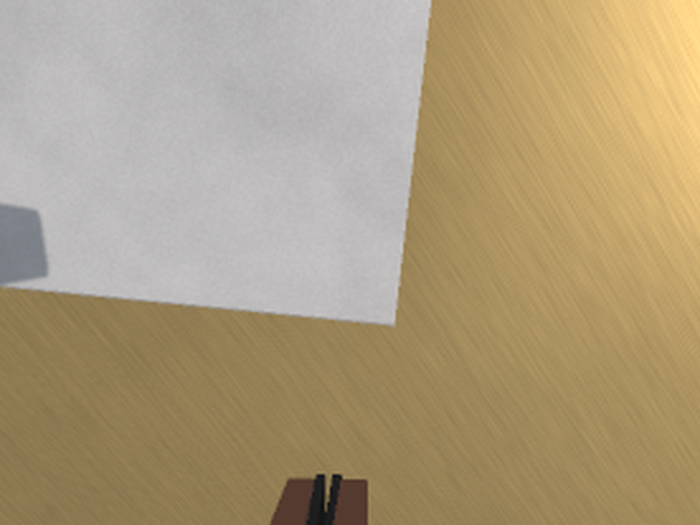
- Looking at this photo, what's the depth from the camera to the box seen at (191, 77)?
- 214 millimetres.
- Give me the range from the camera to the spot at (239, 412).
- 275 millimetres.
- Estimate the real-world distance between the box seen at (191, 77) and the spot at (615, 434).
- 157 millimetres.
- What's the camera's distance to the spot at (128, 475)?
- 284 millimetres.
